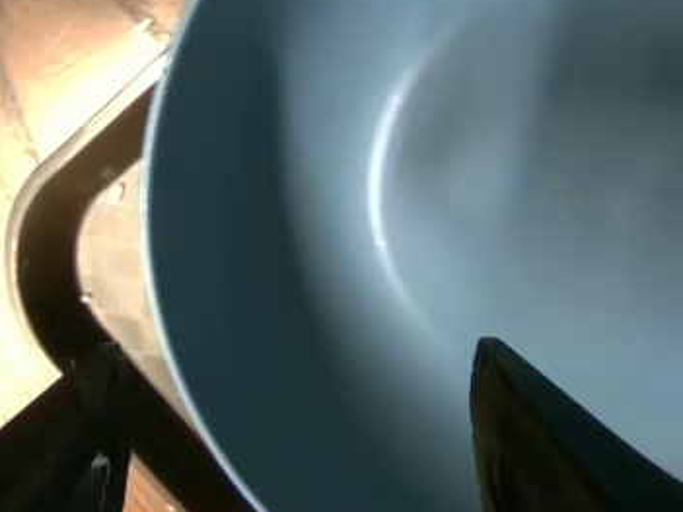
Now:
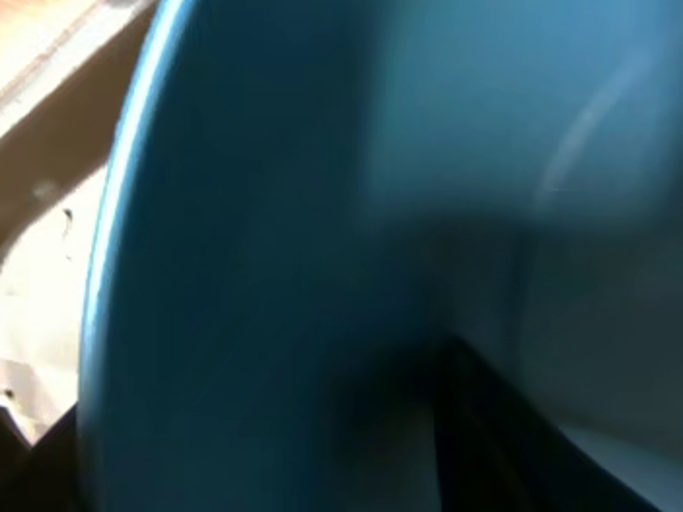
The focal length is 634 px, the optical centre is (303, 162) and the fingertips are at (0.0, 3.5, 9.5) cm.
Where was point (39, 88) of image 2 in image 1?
[106, 118]
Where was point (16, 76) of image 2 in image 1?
[93, 114]
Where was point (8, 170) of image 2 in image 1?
[88, 163]
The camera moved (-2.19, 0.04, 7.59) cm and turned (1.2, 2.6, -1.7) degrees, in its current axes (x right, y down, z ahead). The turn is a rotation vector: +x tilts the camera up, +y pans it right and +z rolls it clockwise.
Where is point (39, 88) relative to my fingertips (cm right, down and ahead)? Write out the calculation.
In image 1: (106, 118)
Lens distortion: small
With the camera's turn undone = (106, 118) rotated by (-1.2, -2.6, 1.7) degrees = (75, 124)
Parallax in x = 75 − 39 = 36 px
Pixels from centre = 75 − 303 = -228 px
Depth = (focal length × move right − pixels from centre × move ahead) / parallax = (634 × (-2.19) − (-228) × 7.59) / 36 = (-1388.46 − (-1730.52)) / 36 = 342.06 / 36 = 9.5 cm
Right of the camera = (x − centre x) × depth / focal length = (39 − 303) × 9.5 / 634 = -4.0 cm
Down from the camera = (y − centre y) × depth / focal length = (88 − 162) × 9.5 / 634 = -1.1 cm
From the fingertips = (right, down, depth) − fingertips = (-4.0, -1.1, 9.5) − (0.0, 3.5, 9.5) = (-4.0, -4.6, 0.0) cm
Between the fingers? no
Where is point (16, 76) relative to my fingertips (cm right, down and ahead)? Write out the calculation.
In image 1: (93, 114)
Lens distortion: small
With the camera's turn undone = (93, 114) rotated by (-1.2, -2.6, 1.7) degrees = (62, 120)
Parallax in x = 62 − 16 = 46 px
Pixels from centre = 62 − 303 = -241 px
Depth = (focal length × move right − pixels from centre × move ahead) / parallax = (634 × (-2.19) − (-241) × 7.59) / 46 = (-1388.46 − (-1829.19)) / 46 = 440.73 / 46 = 9.6 cm
Right of the camera = (x − centre x) × depth / focal length = (16 − 303) × 9.6 / 634 = -4.3 cm
Down from the camera = (y − centre y) × depth / focal length = (76 − 162) × 9.6 / 634 = -1.3 cm
From the fingertips = (right, down, depth) − fingertips = (-4.3, -1.3, 9.6) − (0.0, 3.5, 9.5) = (-4.3, -4.8, 0.1) cm
Between the fingers? no
